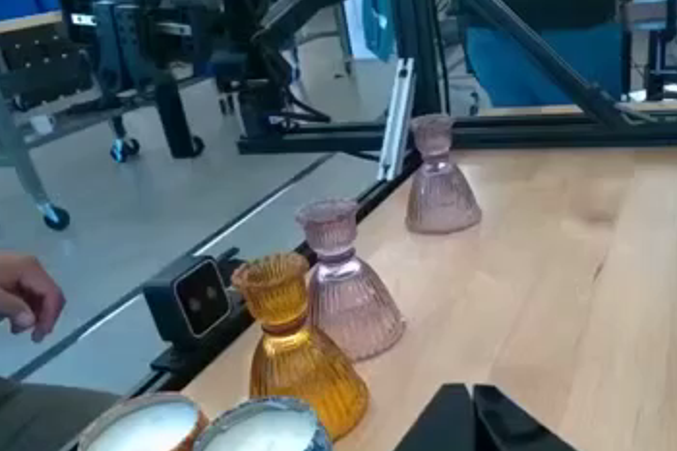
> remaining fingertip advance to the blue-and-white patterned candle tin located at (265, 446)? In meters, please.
About 0.150 m along the axis.
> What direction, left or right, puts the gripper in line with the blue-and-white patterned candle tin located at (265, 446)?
left
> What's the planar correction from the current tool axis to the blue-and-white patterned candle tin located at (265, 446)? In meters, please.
It's 0.079 m left and 0.104 m down.
